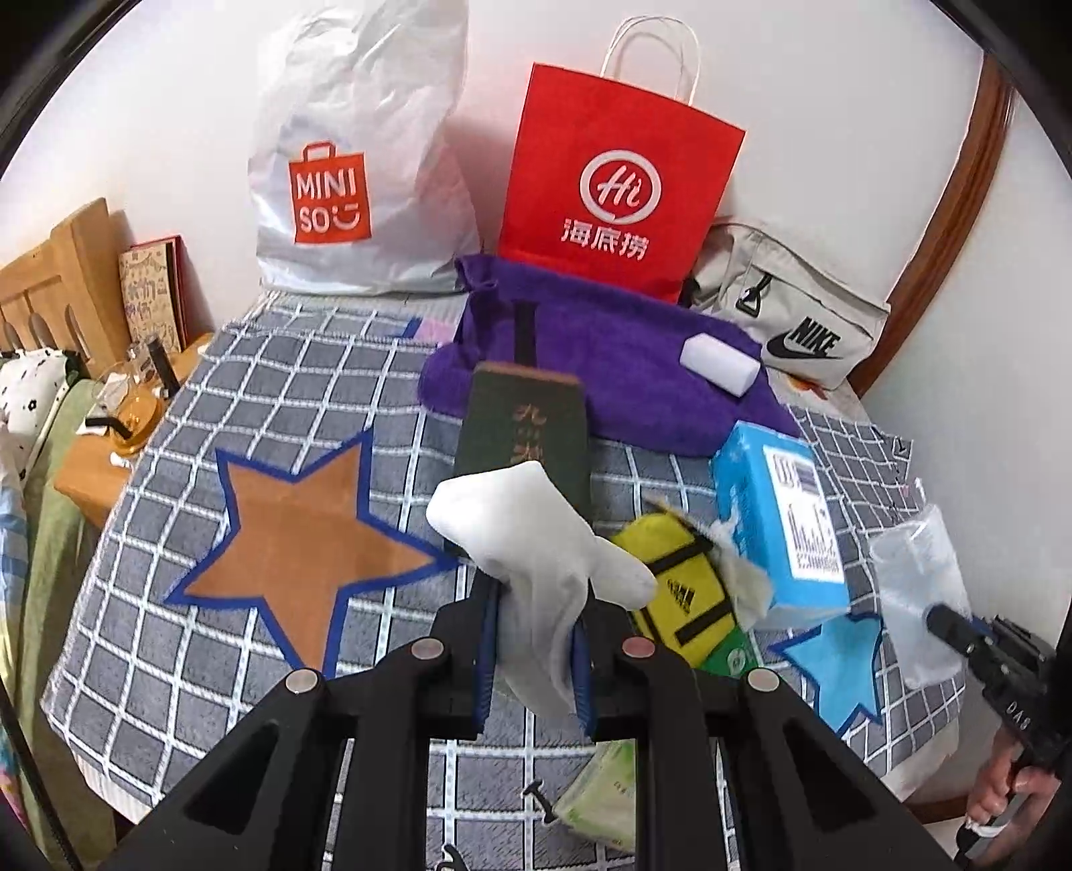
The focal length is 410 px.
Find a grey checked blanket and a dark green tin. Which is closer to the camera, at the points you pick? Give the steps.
Grey checked blanket: at (282, 376), depth ≈ 30.9 cm
Dark green tin: at (523, 429), depth ≈ 24.4 cm
Depths: 24.4 < 30.9
Answer: dark green tin
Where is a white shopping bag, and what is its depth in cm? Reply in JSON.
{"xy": [356, 168], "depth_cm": 25.5}
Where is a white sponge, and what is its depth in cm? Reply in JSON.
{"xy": [721, 359], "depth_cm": 38.8}
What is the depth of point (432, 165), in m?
0.282
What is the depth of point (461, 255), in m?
0.396
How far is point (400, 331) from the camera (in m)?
0.368
